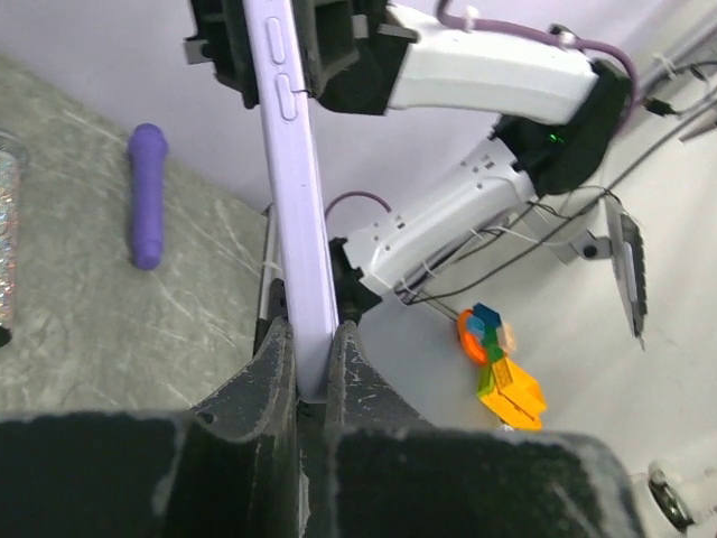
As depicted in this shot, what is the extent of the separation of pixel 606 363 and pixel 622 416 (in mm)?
373

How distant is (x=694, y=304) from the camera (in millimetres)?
1352

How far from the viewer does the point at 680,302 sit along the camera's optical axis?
4.394 ft

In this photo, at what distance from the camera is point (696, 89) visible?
0.695m

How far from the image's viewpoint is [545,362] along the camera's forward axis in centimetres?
141.2

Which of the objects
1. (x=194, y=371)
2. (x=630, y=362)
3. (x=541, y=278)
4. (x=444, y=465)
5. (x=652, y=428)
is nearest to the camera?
(x=444, y=465)

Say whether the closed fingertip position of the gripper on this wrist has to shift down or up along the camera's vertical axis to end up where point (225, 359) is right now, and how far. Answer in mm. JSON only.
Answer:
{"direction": "down", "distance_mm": 79}

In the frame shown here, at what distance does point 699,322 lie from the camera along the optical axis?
55.61 inches

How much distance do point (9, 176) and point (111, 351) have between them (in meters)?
0.184

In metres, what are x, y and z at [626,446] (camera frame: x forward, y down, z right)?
(1.871, 0.682, 1.029)

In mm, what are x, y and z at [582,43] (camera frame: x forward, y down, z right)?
(432, -200, 198)

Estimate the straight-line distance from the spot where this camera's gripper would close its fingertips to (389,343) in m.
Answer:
0.637

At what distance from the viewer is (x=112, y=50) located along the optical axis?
634 millimetres

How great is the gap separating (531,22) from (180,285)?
2.008 ft

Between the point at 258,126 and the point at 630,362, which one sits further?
the point at 630,362

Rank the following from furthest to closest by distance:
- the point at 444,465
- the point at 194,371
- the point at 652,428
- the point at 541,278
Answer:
the point at 652,428 → the point at 541,278 → the point at 194,371 → the point at 444,465

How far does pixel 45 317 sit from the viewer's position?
405 mm

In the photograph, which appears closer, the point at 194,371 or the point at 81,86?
the point at 194,371

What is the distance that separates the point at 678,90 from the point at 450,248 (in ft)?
1.311

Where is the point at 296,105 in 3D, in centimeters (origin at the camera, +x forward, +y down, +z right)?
(12.6, -4.3, -1.6)

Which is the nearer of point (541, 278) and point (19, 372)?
point (19, 372)

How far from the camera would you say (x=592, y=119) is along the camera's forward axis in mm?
416

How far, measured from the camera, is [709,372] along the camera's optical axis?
160.4 centimetres

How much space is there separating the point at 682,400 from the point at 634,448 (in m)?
0.313

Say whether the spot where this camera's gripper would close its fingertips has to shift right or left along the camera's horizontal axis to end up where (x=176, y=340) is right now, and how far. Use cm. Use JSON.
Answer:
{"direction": "left", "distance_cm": 17.6}

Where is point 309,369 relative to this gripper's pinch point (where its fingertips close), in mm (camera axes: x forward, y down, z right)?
(-48, 3, 1)

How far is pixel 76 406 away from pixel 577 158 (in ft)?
1.570
